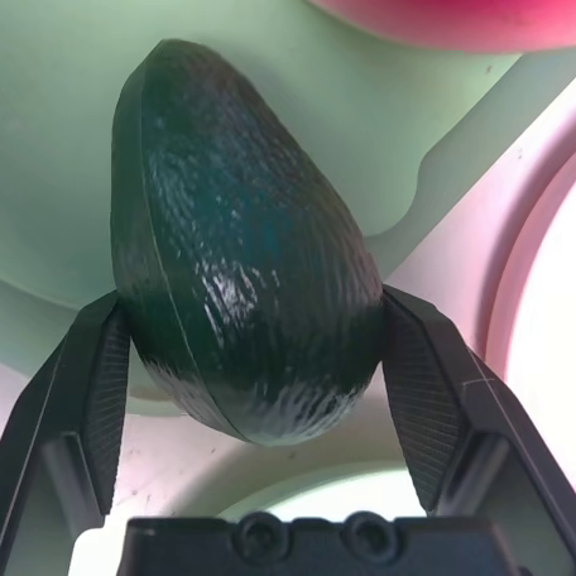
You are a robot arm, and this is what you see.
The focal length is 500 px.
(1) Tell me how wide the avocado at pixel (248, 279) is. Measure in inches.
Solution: 2.0in
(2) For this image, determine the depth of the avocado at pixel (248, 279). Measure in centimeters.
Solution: 9.0cm
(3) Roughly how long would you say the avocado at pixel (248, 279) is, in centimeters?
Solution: 8.1cm
